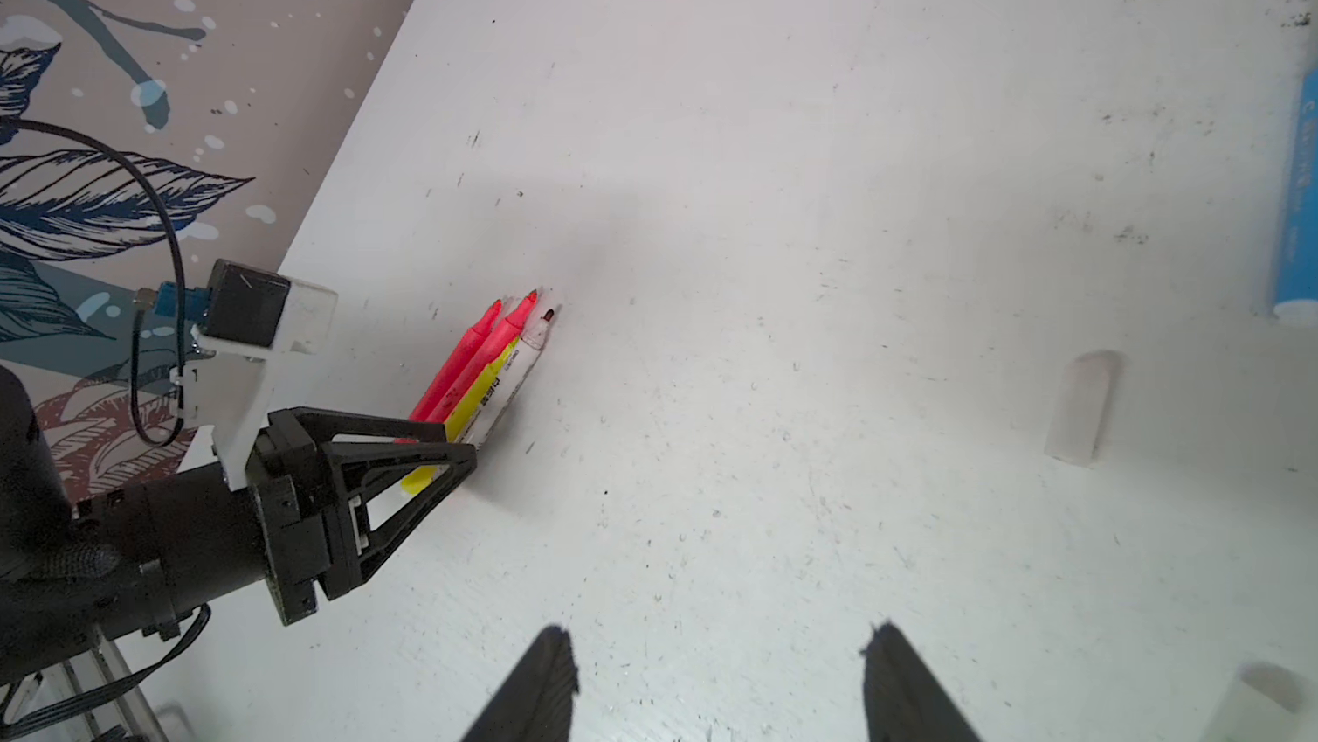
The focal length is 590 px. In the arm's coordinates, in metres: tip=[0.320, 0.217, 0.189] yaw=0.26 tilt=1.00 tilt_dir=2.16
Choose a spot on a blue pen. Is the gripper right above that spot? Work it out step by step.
Blue pen: pixel (1312, 229)
Where the gripper would land: (910, 632)
Error right in the picture ≈ 0.160 m
Error up in the picture ≈ 0.120 m
Picture right, in the arm's axes = (cos(yaw), sin(yaw)) = (cos(0.26), sin(0.26)) = (0.966, 0.257)
Picture up, in the arm's axes = (-sin(yaw), cos(yaw)) = (-0.257, 0.966)
Move = error right × picture right + error up × picture up = 0.160 × (0.966, 0.257) + 0.120 × (-0.257, 0.966) = (0.124, 0.157) m
New position = tip + move = (0.320, 0.217) + (0.124, 0.157) = (0.444, 0.374) m
Length of the move = √(0.124² + 0.157²) = 0.200 m
Lined up (within 0.02 m)? 0.200 ≥ 0.02, so no
